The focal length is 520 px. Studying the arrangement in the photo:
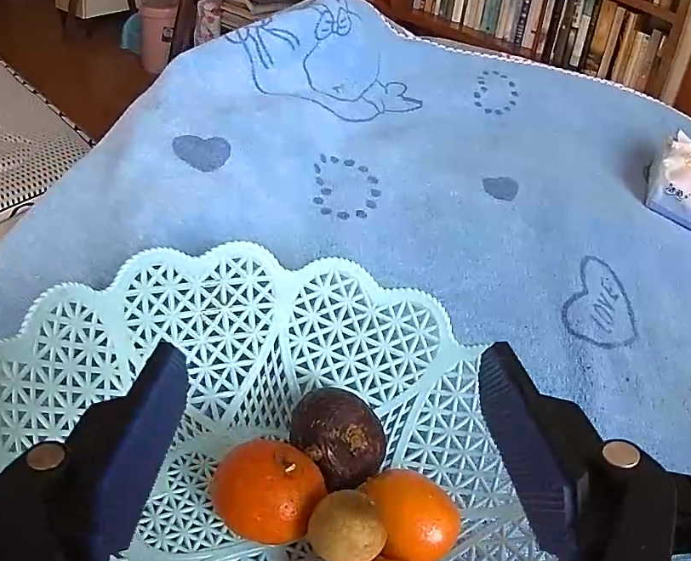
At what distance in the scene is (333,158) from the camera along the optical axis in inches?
14.38

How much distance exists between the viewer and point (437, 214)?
1.145 ft

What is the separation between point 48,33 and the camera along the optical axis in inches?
98.13

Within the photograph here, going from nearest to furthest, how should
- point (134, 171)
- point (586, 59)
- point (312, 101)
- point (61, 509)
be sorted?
point (61, 509) < point (134, 171) < point (312, 101) < point (586, 59)

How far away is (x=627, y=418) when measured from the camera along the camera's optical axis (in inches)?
9.82

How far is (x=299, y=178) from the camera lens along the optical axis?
33.0 centimetres

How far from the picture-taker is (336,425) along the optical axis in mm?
196

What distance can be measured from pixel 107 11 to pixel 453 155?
2969mm

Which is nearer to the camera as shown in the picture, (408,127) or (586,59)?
(408,127)

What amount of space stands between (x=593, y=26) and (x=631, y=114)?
862 millimetres

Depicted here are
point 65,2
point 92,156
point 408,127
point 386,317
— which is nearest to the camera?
point 386,317

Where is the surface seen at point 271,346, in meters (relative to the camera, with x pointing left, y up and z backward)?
(0.032, -0.029, -0.225)

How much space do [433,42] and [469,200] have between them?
10.60 inches

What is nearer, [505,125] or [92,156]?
[92,156]

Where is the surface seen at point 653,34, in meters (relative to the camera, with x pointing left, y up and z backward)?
(-0.778, 0.584, -1.031)

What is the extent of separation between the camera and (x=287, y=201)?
0.312 meters

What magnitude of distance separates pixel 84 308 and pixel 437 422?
0.149 m

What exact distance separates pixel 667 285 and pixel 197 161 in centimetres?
33.1

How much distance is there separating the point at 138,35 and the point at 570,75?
2.453 meters

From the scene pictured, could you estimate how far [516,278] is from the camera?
31.8 centimetres

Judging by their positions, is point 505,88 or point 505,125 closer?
point 505,125

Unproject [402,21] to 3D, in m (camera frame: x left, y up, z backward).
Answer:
(-0.179, 0.785, -1.454)

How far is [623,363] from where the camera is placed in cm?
27.8
